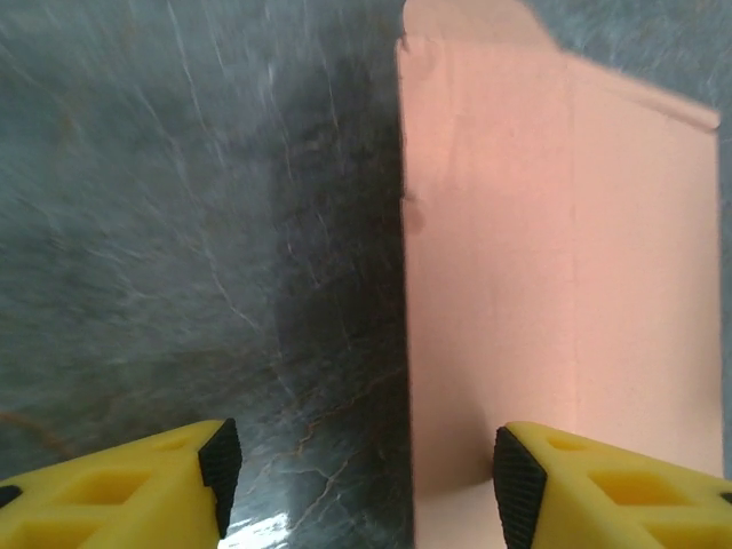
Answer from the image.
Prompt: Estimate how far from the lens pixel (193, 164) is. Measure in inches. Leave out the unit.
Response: 3.9

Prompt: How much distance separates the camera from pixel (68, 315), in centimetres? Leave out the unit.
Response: 8.6

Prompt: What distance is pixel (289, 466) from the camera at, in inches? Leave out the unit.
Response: 4.4

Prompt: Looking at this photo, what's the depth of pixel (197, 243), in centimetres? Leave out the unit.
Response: 10.0

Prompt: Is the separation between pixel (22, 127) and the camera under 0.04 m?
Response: No

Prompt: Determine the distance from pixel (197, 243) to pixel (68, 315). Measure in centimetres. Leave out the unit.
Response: 2.8

